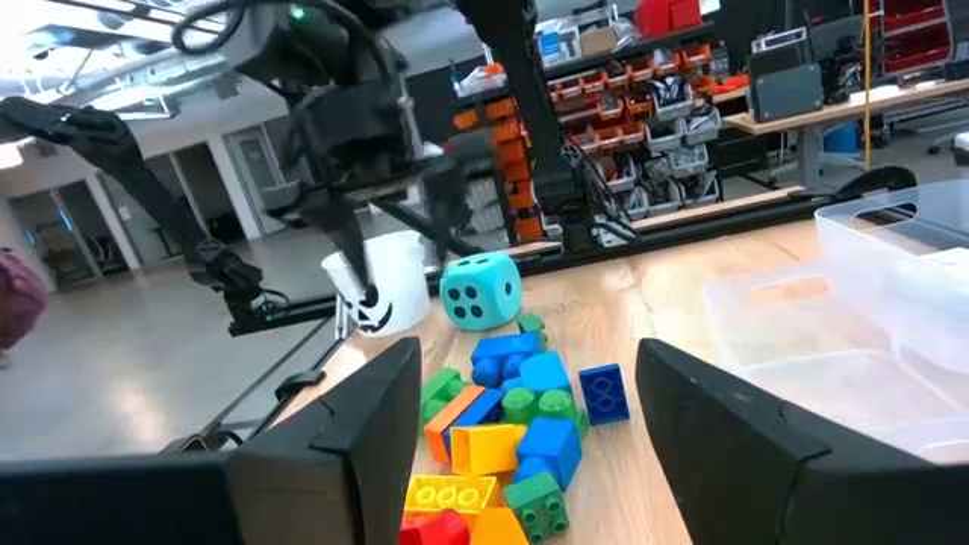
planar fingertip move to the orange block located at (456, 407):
39 mm to the left; 189 mm down
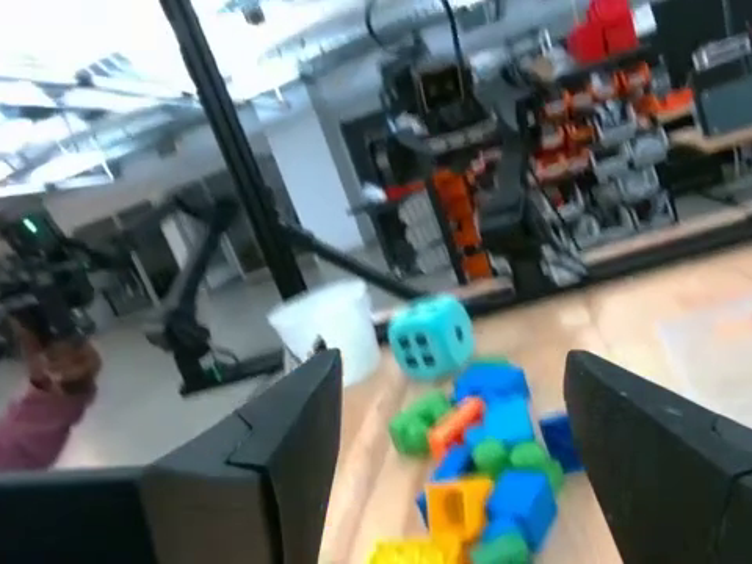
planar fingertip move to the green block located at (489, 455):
47 mm to the right; 200 mm down
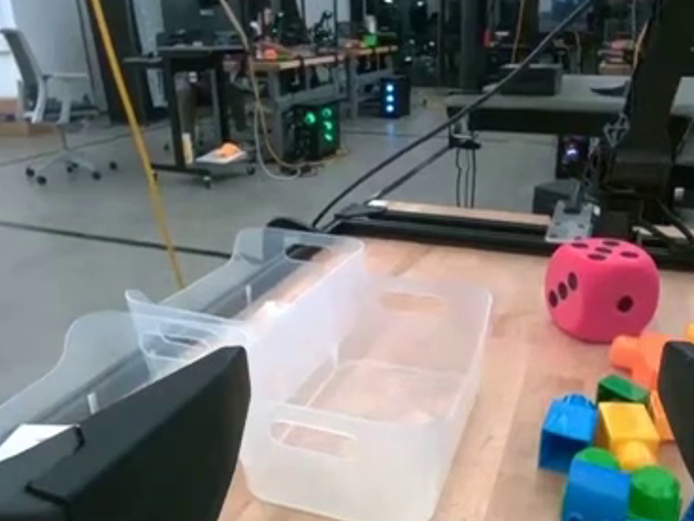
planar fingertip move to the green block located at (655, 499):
133 mm to the right; 183 mm down
